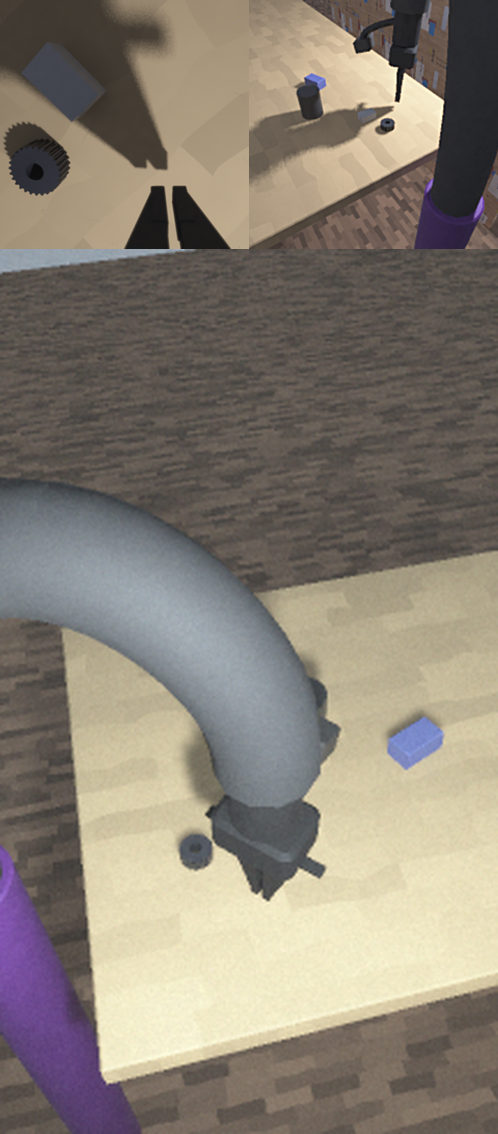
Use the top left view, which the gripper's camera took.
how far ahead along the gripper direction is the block 0.01 m
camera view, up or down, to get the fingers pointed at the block Up
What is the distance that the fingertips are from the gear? 0.08 m
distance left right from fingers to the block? Left 0.05 m
